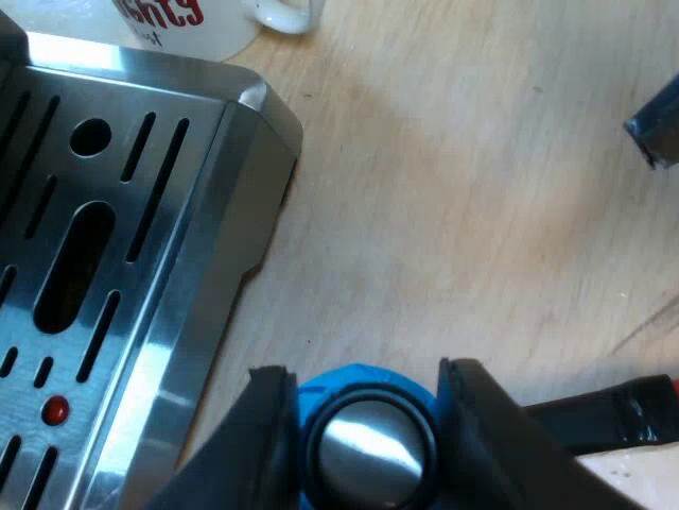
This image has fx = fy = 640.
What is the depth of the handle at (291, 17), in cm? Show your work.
True span ≈ 3.4 cm
Edges: (255, 17), (318, 17)
Span in the image = 318 - 255 = 63 px
Depth = focal length × true span / span in the image = 640 × 3.4 / 63 = 34.5 cm
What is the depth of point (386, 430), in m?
0.11
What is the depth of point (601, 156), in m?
0.31
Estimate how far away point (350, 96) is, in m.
0.34
